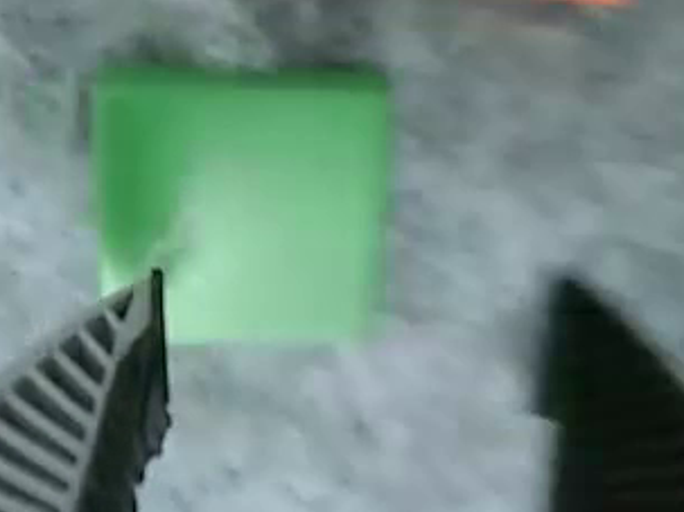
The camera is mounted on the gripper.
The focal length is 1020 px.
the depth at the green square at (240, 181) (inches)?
5 in
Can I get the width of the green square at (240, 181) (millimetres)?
36 mm
